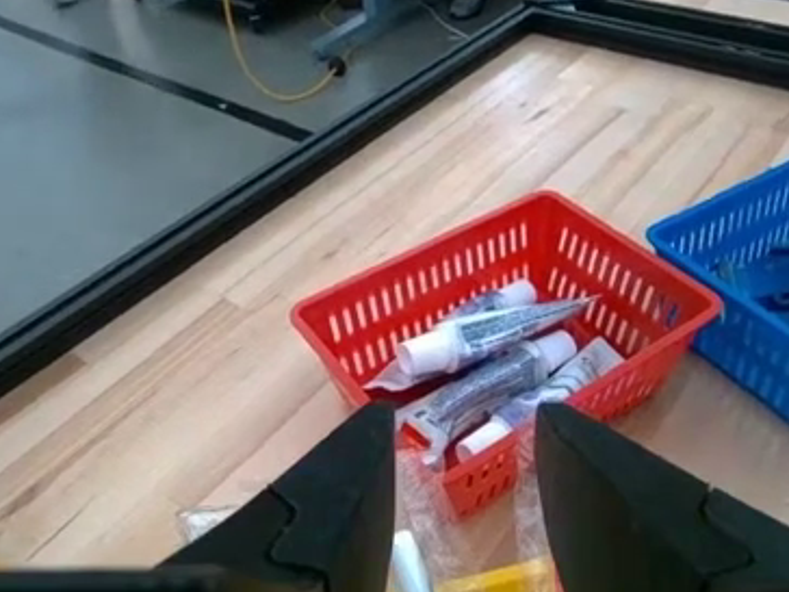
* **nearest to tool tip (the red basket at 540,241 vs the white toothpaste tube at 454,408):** the white toothpaste tube
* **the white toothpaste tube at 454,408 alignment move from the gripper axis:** 10 mm to the right, 83 mm down
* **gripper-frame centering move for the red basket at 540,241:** 58 mm to the right, 31 mm down
